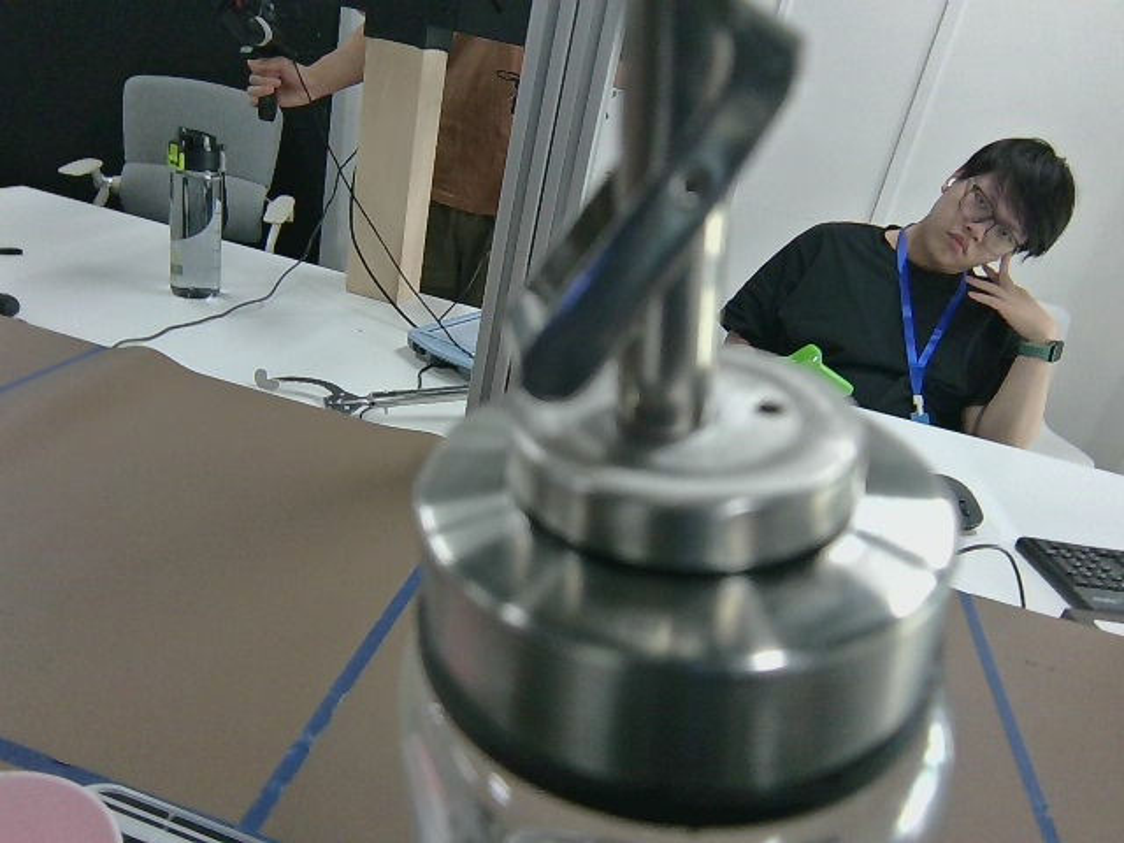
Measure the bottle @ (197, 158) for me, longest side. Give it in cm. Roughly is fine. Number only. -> 24
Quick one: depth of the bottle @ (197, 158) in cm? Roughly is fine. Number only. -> 111
